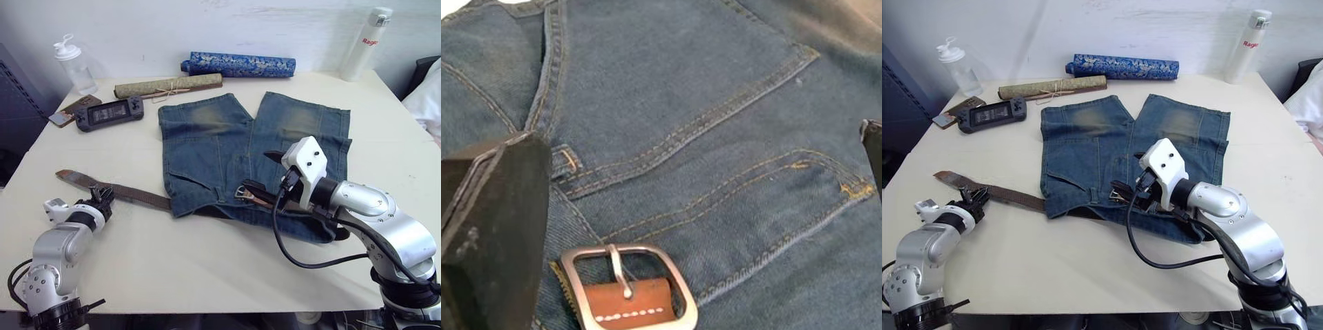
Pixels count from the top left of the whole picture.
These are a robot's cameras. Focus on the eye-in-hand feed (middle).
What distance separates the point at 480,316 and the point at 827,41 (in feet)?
0.974

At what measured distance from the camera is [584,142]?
0.699ft

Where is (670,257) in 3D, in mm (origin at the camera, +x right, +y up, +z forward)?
(4, -37, 183)

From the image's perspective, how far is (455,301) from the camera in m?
0.062

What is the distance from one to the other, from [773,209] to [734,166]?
0.094 feet

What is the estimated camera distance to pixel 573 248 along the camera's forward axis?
0.164 meters

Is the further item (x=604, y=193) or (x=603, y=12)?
(x=603, y=12)

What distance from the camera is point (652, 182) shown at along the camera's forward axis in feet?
0.677

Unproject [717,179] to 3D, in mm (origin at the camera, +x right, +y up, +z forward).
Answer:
(26, -6, 214)

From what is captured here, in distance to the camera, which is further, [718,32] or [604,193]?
[718,32]

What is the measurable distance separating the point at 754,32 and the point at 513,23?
6.01 inches

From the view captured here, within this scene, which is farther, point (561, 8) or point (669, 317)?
point (561, 8)

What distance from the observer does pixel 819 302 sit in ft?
0.592

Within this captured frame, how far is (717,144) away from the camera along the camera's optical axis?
0.230 meters

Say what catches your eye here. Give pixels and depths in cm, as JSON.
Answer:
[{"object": "silver buckle", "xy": [627, 297], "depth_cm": 15.3}]

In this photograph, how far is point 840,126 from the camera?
25.2cm

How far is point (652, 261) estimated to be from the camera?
17.4cm

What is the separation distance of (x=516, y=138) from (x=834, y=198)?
0.561 ft
